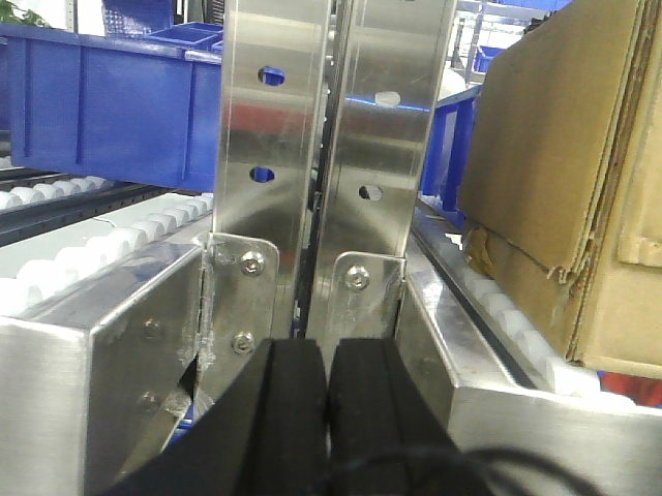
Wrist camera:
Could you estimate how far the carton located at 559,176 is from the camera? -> approx. 30.8 cm
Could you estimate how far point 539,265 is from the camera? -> approx. 32.7 cm
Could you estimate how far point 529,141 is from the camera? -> approx. 38.0 cm
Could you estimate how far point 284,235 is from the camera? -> approx. 28.1 cm
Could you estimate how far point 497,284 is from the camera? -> approx. 40.7 cm
